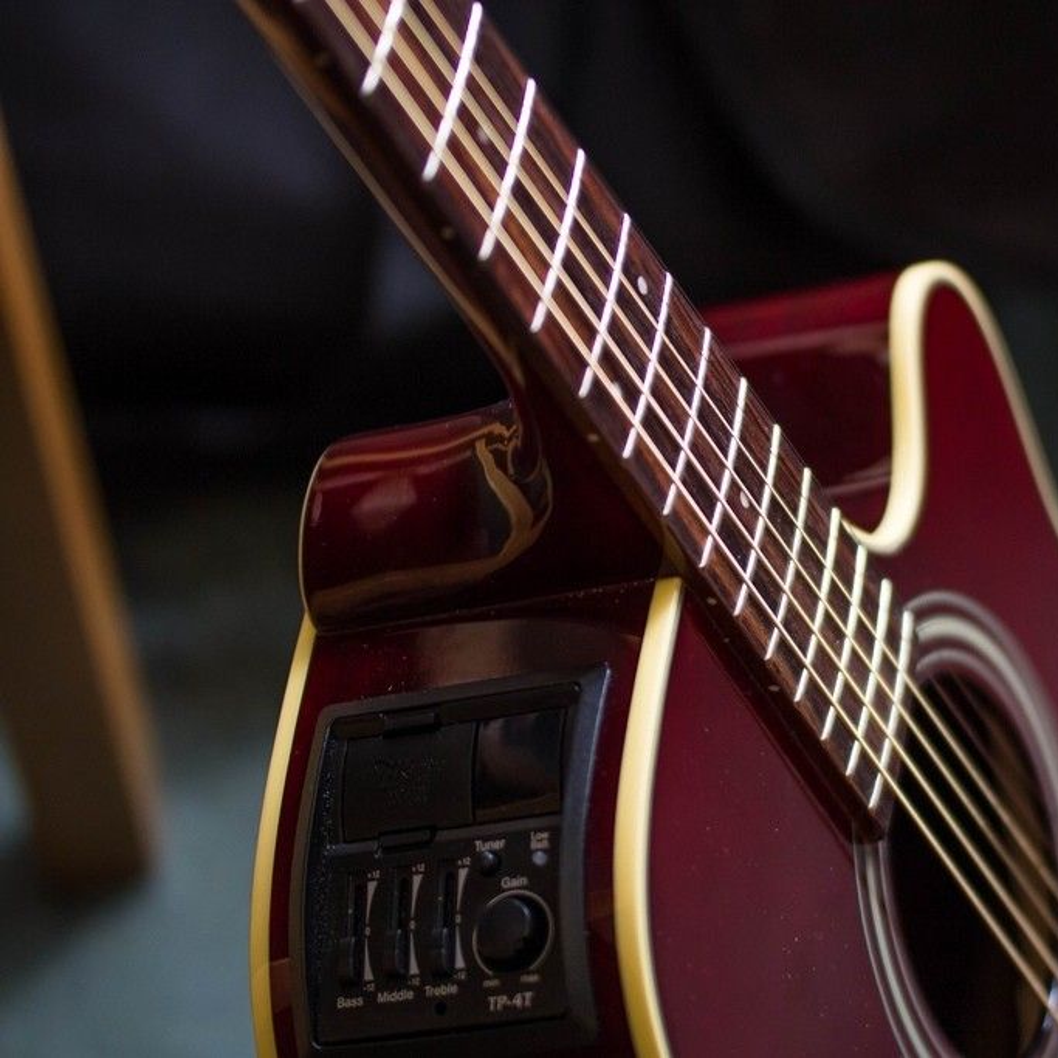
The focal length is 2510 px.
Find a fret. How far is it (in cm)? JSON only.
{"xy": [849, 648], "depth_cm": 56.0}
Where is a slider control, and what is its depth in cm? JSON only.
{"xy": [445, 927], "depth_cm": 50.1}
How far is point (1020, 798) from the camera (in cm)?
65.5
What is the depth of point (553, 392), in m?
0.491
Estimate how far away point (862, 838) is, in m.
0.562
